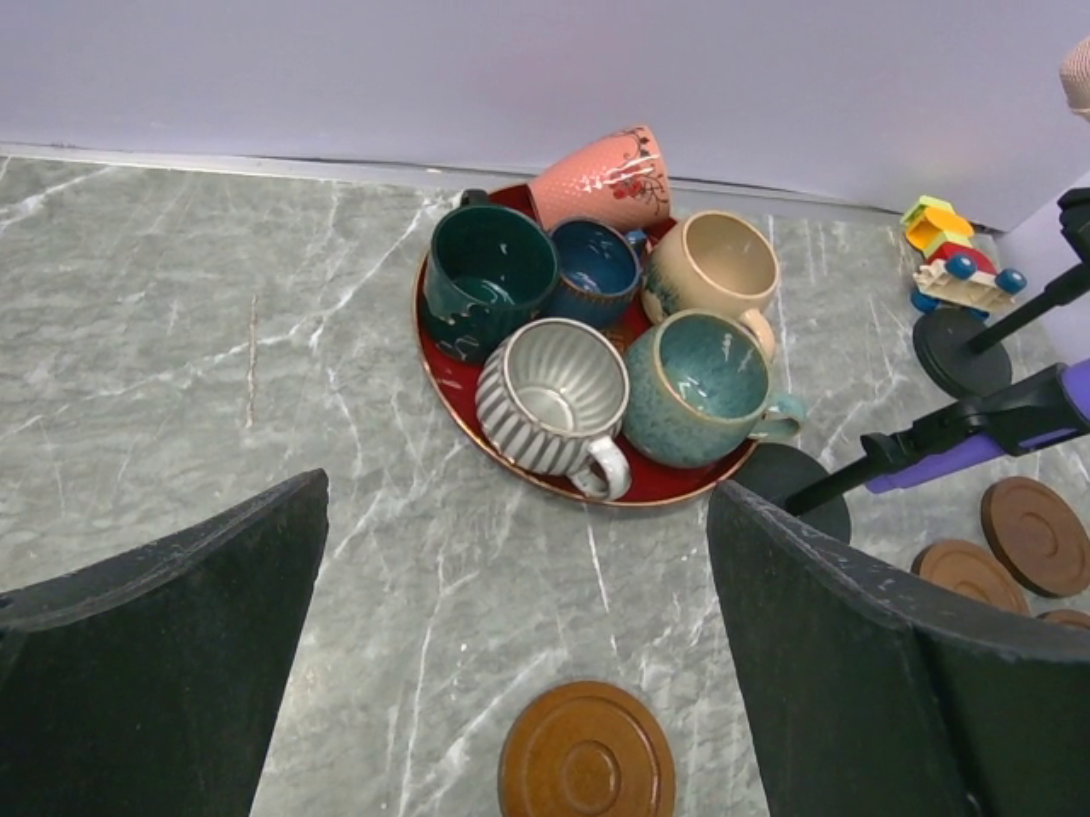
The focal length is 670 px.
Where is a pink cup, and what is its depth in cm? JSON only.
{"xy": [602, 174], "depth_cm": 52.2}
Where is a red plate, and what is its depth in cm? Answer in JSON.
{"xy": [445, 380], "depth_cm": 48.7}
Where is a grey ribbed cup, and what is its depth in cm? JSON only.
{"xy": [549, 394], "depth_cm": 49.3}
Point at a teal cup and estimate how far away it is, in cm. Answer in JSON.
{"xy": [697, 387], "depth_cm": 52.0}
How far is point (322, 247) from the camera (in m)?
0.518
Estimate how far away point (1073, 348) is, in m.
0.754
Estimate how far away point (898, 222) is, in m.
0.757
